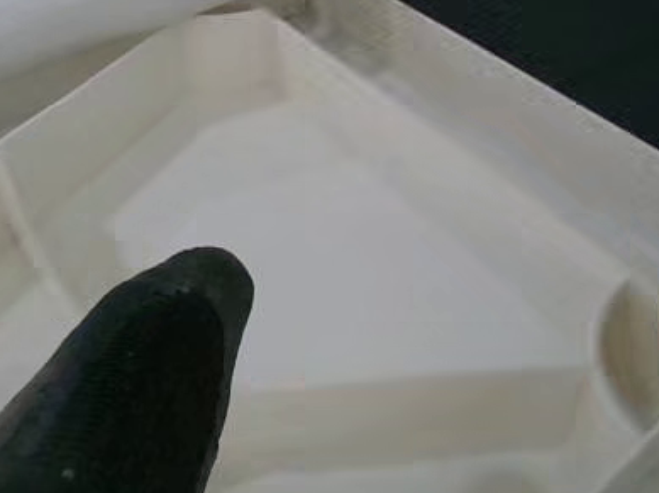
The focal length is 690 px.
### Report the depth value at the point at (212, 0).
about 0.271 m

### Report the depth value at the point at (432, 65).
about 0.295 m

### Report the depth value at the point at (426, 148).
about 0.233 m

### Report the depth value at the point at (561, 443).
about 0.179 m

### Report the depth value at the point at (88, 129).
about 0.250 m

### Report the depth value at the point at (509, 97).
about 0.265 m

